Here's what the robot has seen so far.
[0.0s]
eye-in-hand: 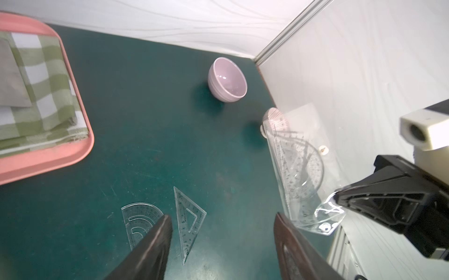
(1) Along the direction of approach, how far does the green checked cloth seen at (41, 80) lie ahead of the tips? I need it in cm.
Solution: 16.3
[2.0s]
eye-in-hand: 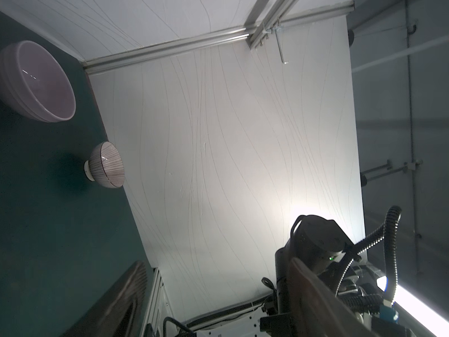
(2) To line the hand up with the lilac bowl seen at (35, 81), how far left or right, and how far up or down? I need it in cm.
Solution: left 30.0 / up 5.9
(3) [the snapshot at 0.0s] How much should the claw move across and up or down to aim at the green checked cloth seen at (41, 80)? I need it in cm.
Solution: left 24.9 / up 5.4
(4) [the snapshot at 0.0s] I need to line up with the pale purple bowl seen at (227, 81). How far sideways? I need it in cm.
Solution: right 1.7
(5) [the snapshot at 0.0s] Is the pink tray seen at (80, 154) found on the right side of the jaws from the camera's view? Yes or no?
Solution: No
